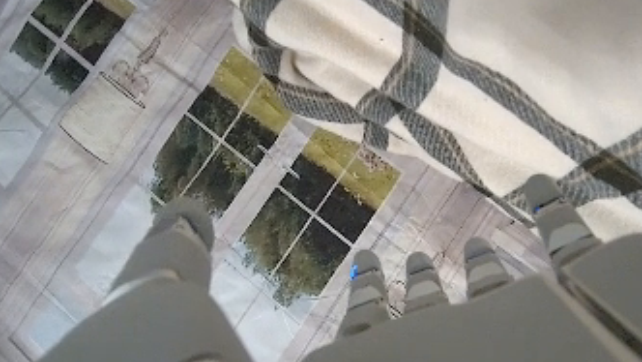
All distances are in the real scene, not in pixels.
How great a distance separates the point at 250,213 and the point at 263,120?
138 millimetres

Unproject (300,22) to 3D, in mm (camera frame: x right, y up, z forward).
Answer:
(-17, 138, 424)

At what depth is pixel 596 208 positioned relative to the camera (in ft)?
1.125

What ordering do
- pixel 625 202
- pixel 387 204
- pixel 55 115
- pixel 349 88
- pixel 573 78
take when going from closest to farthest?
pixel 573 78
pixel 625 202
pixel 349 88
pixel 387 204
pixel 55 115

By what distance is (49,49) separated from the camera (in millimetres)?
819

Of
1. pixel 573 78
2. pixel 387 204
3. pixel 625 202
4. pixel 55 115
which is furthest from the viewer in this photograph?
pixel 55 115

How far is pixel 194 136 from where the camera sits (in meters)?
0.719

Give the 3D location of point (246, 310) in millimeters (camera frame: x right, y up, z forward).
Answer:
(-107, -177, 637)

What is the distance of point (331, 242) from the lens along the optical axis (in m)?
0.635

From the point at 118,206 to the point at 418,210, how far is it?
47.7cm

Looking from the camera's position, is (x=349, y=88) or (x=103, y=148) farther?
(x=103, y=148)

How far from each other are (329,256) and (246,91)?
28.0 cm

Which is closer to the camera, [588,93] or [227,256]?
[588,93]

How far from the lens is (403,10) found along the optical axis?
322mm

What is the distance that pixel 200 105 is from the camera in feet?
2.386

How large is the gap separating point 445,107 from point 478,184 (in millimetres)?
92

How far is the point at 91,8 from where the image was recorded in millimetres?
813

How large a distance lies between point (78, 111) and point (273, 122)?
0.341 meters

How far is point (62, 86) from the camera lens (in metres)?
0.793

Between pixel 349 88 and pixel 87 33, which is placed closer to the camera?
pixel 349 88

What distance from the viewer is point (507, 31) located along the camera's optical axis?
24.4cm

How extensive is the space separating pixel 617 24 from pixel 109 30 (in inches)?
31.65

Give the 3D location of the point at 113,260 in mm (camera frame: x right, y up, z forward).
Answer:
(-323, -117, 706)
